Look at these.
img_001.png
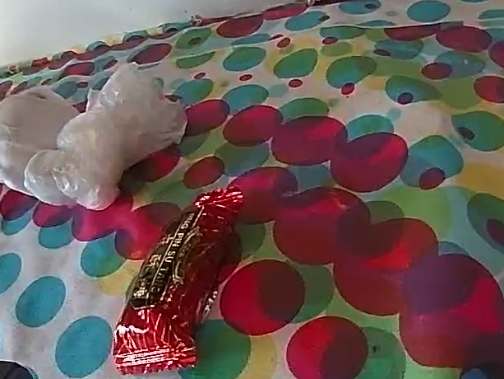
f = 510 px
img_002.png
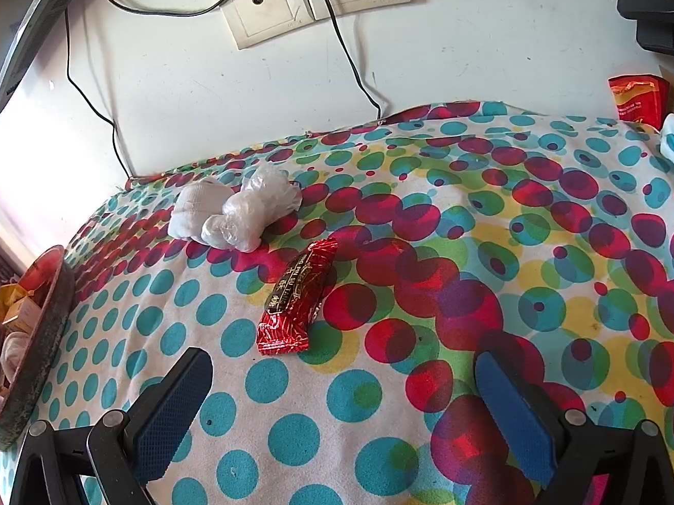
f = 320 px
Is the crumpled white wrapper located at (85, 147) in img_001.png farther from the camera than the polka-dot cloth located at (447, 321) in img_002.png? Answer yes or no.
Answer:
yes
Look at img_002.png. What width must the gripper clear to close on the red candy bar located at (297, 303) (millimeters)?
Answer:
25
